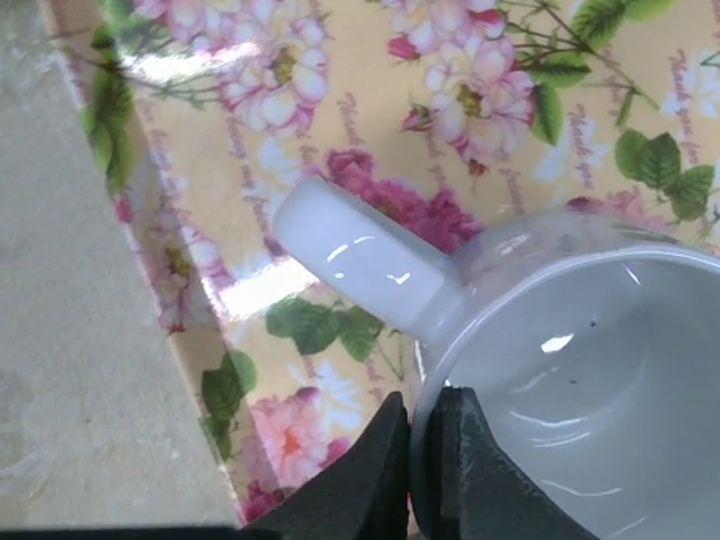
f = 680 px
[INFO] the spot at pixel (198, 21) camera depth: 20.8 centimeters
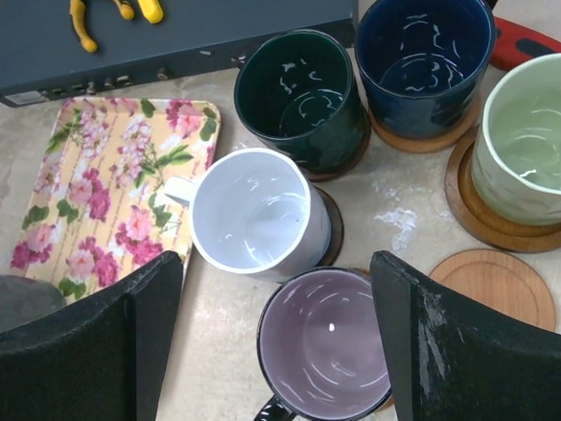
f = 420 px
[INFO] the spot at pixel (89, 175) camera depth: 45.5 centimeters
